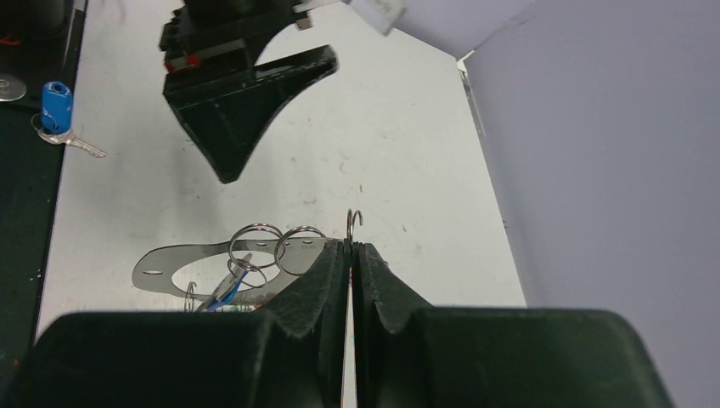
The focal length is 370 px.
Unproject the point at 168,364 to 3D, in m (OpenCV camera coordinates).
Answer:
(-0.016, 0.014, 0.031)

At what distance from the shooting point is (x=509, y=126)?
0.804m

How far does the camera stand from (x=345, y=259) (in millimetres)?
129

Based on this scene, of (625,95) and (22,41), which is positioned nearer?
(22,41)

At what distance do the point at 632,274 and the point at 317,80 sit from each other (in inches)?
24.62

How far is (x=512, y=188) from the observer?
2.579 feet

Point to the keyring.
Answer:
(231, 265)

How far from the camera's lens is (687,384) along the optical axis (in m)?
0.524

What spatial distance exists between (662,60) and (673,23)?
0.057m

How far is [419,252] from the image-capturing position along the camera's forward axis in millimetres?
568

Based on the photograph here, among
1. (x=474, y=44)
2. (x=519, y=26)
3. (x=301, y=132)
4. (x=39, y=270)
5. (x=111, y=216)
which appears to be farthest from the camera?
(x=474, y=44)

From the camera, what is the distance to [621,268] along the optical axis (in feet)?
1.982

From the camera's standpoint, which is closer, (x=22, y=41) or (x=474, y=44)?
(x=22, y=41)

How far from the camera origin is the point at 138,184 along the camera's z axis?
363mm

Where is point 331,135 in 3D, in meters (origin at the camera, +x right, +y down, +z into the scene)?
(-0.038, -0.101, 0.549)

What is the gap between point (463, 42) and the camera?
2.844 ft

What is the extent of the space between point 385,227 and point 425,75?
40.0cm

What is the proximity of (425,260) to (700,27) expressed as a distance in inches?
21.10
